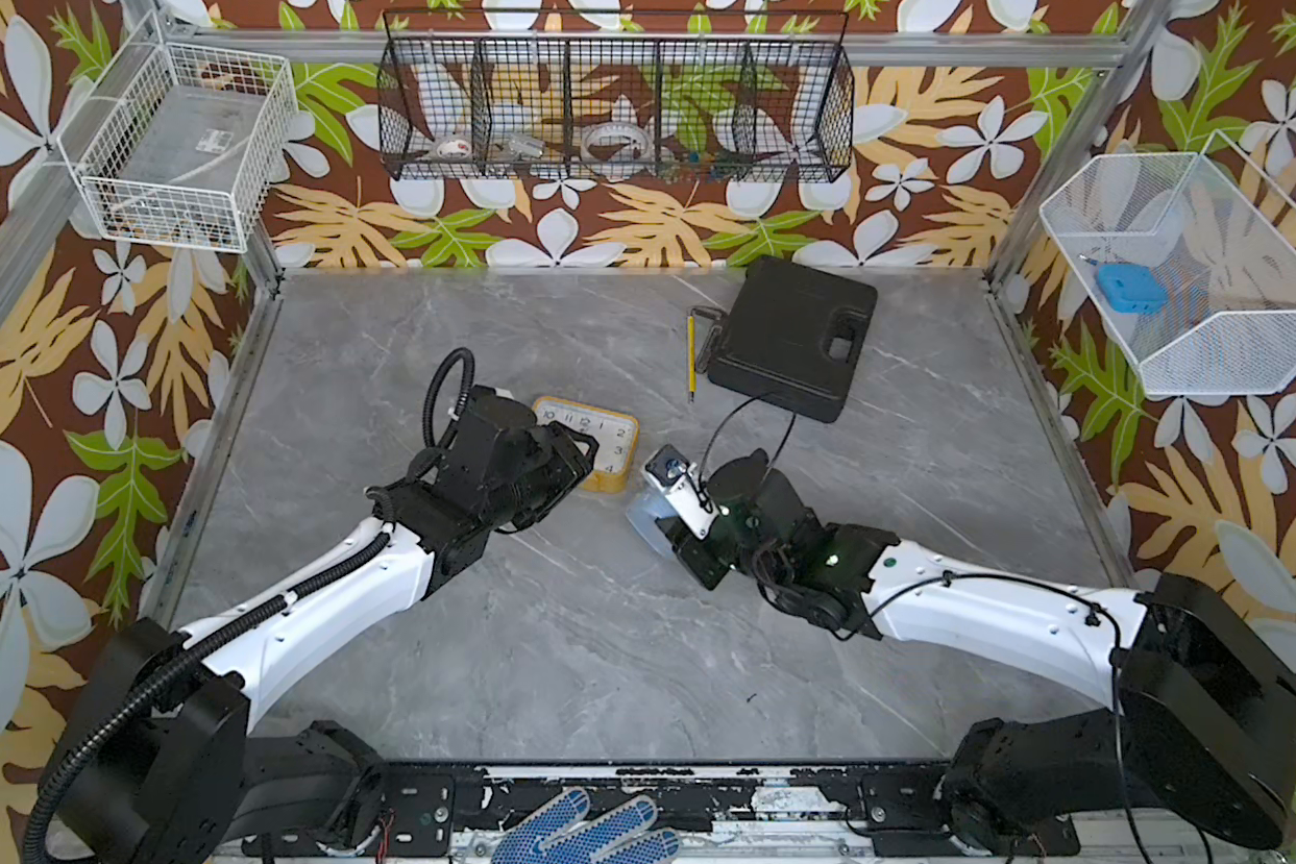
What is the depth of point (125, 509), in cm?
89.8
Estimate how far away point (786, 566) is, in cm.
64.7
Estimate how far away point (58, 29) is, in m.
0.78
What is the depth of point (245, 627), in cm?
45.9
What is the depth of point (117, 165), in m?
0.82
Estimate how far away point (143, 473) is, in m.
0.93
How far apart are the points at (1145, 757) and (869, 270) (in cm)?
90.4
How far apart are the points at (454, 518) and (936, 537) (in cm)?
64.0
